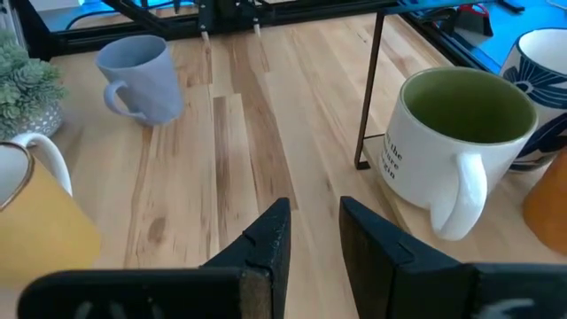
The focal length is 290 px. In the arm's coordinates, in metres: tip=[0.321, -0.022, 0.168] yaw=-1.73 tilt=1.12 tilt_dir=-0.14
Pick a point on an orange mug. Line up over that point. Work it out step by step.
Orange mug: pixel (546, 198)
Going straight down, the gripper lands: below the image
Error right in the image ≈ 0.188 m
Error up in the image ≈ 0.071 m
Image right, in the arm's axes = (cos(yaw), sin(yaw)) = (cos(-1.73), sin(-1.73)) = (-0.159, -0.987)
Image up, in the arm's axes = (-sin(yaw), cos(yaw)) = (0.987, -0.159)
Move = error right * image right + error up * image up = 0.188 * (-0.159, -0.987) + 0.071 * (0.987, -0.159) = (0.040, -0.197) m
Goal = tip + move = (0.321, -0.022) + (0.040, -0.197) = (0.361, -0.219) m
Distance to move = sqrt(0.040^2 + (-0.197)^2) = 0.201 m
Lined up before moving (within 0.02 m)? 0.201 >= 0.02, so no
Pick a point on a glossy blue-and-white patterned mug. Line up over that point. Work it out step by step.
Glossy blue-and-white patterned mug: pixel (534, 69)
Going straight down, the gripper lands: below the image
Error right in the image ≈ 0.172 m
Error up in the image ≈ 0.133 m
Image right, in the arm's axes = (cos(yaw), sin(yaw)) = (cos(-1.73), sin(-1.73)) = (-0.159, -0.987)
Image up, in the arm's axes = (-sin(yaw), cos(yaw)) = (0.987, -0.159)
Move = error right * image right + error up * image up = 0.172 * (-0.159, -0.987) + 0.133 * (0.987, -0.159) = (0.104, -0.191) m
Goal = tip + move = (0.321, -0.022) + (0.104, -0.191) = (0.425, -0.213) m
Distance to move = sqrt(0.104^2 + (-0.191)^2) = 0.217 m
Lined up before moving (within 0.02 m)? 0.217 >= 0.02, so no
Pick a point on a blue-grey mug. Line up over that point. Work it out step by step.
Blue-grey mug: pixel (122, 57)
Going straight down, the gripper lands: below the image
Error right in the image ≈ -0.244 m
Error up in the image ≈ 0.309 m
Image right, in the arm's axes = (cos(yaw), sin(yaw)) = (cos(-1.73), sin(-1.73)) = (-0.159, -0.987)
Image up, in the arm's axes = (-sin(yaw), cos(yaw)) = (0.987, -0.159)
Move = error right * image right + error up * image up = -0.244 * (-0.159, -0.987) + 0.309 * (0.987, -0.159) = (0.344, 0.192) m
Goal = tip + move = (0.321, -0.022) + (0.344, 0.192) = (0.665, 0.170) m
Distance to move = sqrt(0.344^2 + 0.192^2) = 0.394 m
Lined up before moving (within 0.02 m)? 0.394 >= 0.02, so no
